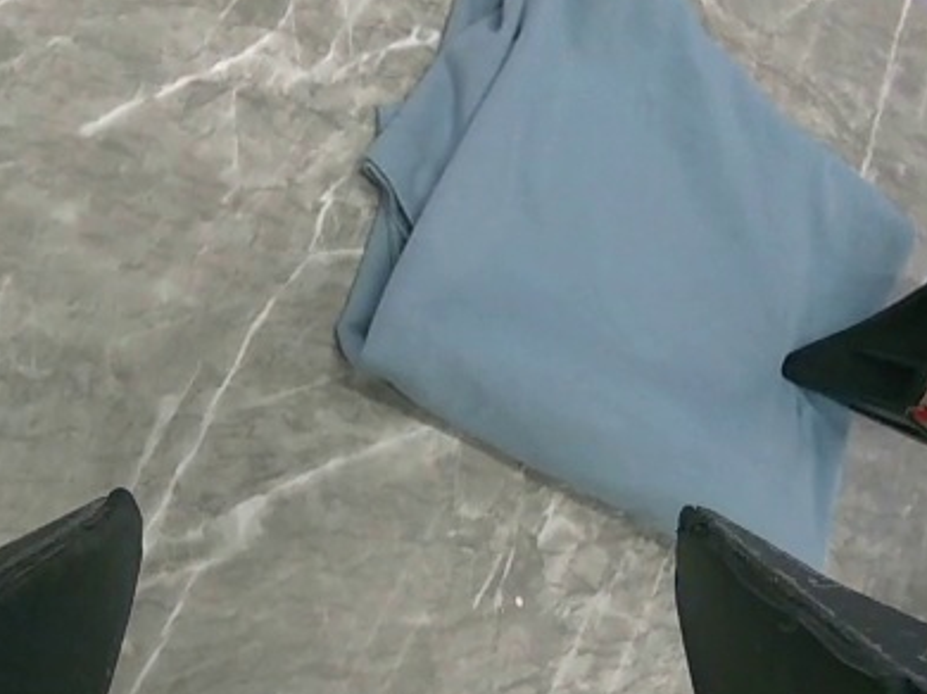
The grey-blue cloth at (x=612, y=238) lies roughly 279 millimeters from the fingertips.
